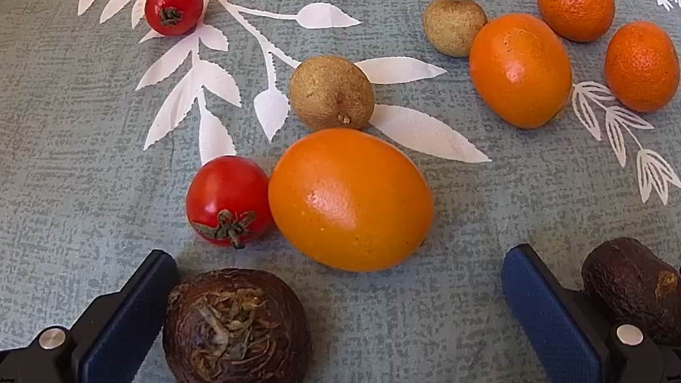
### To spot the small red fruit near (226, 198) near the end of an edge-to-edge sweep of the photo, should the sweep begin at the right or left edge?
right

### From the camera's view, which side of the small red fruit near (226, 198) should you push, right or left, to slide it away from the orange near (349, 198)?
right

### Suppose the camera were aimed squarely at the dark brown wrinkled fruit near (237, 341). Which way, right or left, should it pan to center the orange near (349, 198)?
right

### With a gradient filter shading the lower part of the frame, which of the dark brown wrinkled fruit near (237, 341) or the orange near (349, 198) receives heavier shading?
the dark brown wrinkled fruit

